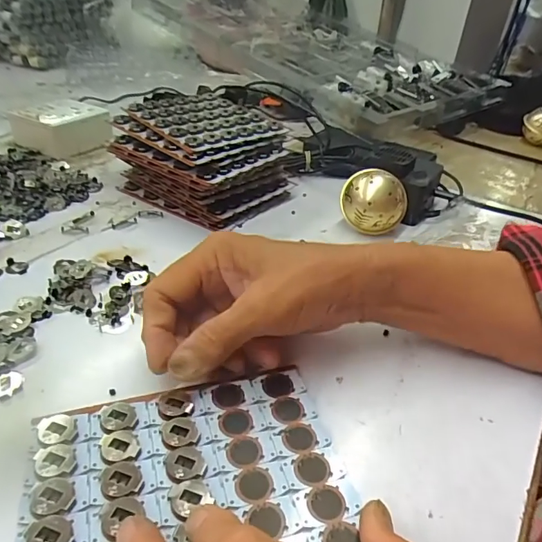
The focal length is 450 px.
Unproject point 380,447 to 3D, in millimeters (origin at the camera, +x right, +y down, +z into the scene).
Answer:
(58, 94, 239)

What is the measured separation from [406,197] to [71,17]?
32.22 inches

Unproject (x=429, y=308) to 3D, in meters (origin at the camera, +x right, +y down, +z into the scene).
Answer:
(0.096, 0.023, 0.274)

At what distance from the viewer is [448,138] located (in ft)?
2.233

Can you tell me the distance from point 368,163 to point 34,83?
0.640 metres

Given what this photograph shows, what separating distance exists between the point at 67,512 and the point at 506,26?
4.191 ft

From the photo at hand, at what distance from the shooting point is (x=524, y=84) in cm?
74.0

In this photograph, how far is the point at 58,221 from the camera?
0.413 metres

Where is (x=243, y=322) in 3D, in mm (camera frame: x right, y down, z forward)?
(-14, 27, 237)

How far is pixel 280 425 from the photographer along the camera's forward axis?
24.5 centimetres

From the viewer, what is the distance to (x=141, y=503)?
8.12 inches

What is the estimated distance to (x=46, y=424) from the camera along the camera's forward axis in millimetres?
235

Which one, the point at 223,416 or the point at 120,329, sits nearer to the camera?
the point at 223,416

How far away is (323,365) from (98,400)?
0.443 feet

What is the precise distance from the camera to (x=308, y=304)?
9.60 inches

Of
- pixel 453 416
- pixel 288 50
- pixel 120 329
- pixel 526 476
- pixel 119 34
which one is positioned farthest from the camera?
pixel 119 34

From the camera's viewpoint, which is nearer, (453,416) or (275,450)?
(275,450)

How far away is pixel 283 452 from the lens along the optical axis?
232mm

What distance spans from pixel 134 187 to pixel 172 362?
11.09 inches

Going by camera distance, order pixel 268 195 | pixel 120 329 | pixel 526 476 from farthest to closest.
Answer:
pixel 268 195 → pixel 120 329 → pixel 526 476

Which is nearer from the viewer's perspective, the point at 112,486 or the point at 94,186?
the point at 112,486

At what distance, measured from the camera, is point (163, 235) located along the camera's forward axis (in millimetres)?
410
